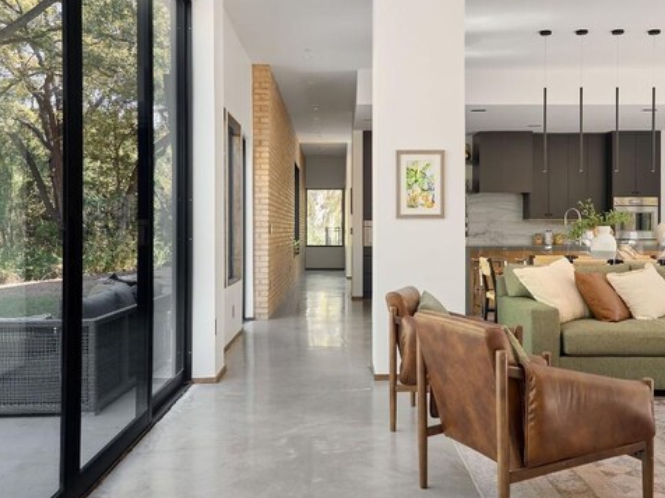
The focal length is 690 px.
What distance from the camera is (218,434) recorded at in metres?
3.88

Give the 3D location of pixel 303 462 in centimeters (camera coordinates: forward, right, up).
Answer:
(340, -14, -106)

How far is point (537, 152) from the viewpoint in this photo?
11099 mm

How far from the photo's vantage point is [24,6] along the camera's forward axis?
7.82 feet

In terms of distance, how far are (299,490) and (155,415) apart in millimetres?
1503

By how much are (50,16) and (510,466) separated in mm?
2410

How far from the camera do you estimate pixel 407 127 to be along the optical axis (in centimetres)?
526

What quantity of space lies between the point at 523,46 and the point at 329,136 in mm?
7590

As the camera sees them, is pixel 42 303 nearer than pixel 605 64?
Yes

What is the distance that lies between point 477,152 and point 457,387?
28.2 ft

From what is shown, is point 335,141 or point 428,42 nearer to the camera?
point 428,42

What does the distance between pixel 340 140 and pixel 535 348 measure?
11.7 m

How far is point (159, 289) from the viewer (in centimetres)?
449

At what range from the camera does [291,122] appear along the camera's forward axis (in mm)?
12705

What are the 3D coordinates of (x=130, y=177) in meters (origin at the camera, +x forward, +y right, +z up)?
(3.89, -1.13, 0.40)

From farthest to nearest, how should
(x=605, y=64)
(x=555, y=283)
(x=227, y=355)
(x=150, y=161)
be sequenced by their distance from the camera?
(x=605, y=64), (x=227, y=355), (x=555, y=283), (x=150, y=161)

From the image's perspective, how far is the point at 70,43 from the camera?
2.82m

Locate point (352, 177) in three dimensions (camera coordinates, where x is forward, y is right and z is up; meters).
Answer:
(11.47, 0.34, 1.19)

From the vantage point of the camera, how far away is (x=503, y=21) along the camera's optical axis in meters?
6.94

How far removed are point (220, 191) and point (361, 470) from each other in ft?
9.40

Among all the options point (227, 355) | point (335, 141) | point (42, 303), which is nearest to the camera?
point (42, 303)

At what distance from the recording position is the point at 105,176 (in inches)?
135
